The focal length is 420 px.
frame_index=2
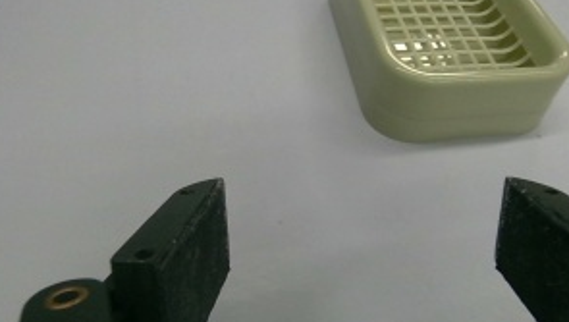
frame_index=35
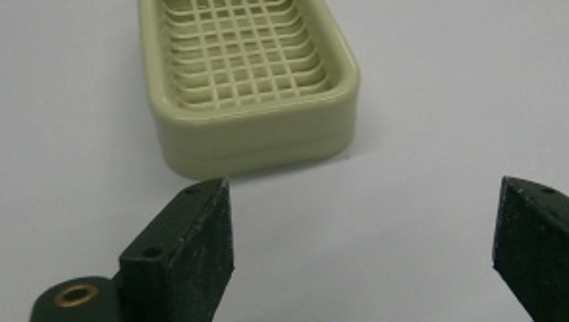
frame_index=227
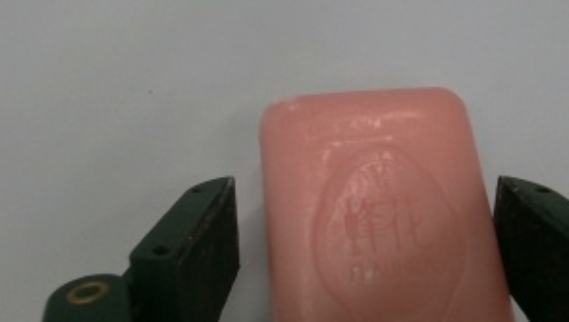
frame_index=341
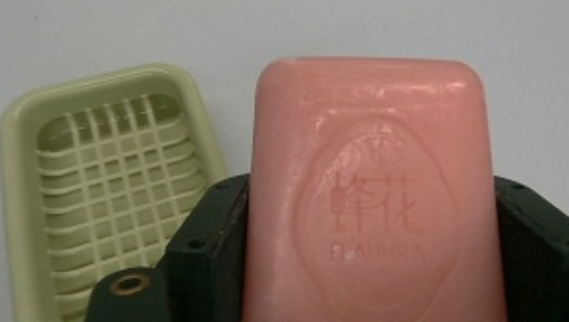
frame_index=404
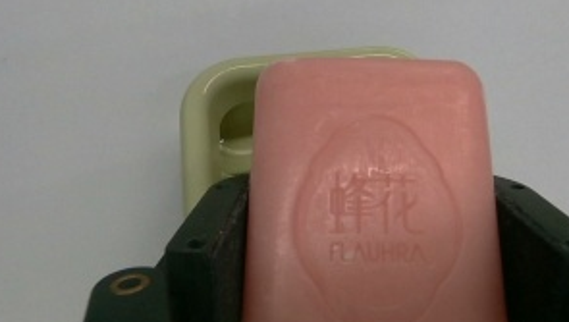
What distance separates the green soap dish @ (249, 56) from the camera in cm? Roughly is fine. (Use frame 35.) Around 20 centimetres
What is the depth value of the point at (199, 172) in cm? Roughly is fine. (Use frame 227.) Around 13 centimetres
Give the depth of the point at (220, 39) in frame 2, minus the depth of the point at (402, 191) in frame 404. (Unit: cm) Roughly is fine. 14 centimetres
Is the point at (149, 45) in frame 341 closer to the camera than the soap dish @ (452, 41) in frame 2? No
